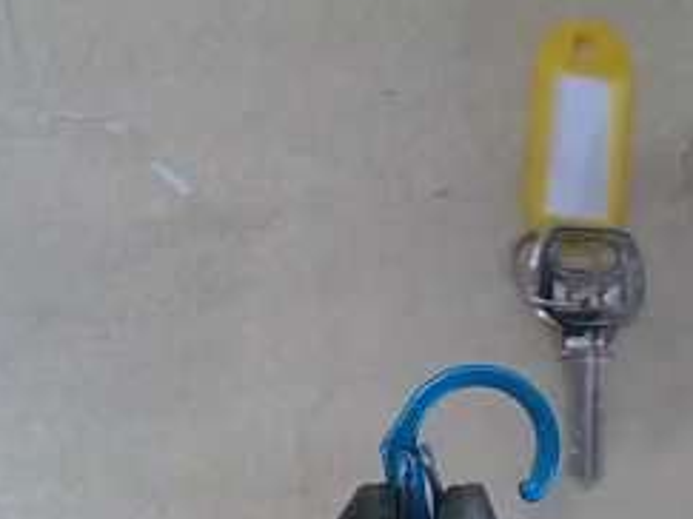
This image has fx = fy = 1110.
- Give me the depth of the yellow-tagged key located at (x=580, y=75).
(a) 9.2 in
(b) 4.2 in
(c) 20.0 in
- a
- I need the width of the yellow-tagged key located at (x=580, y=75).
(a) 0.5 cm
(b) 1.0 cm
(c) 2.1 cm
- c
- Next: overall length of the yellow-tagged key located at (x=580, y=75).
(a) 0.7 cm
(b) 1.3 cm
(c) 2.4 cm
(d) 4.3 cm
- d
